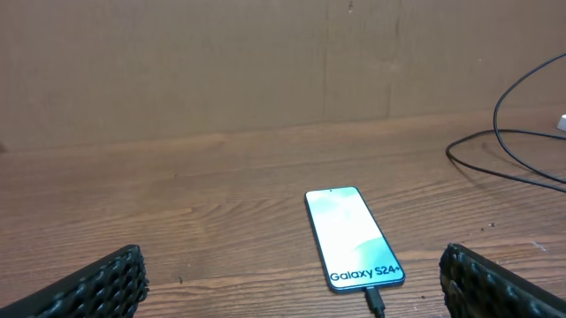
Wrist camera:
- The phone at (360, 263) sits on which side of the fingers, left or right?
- Right!
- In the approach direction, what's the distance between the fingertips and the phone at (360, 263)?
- 145 mm or so.
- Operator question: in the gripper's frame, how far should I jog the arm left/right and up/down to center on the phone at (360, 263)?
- You'd move 79 mm right and 152 mm down.
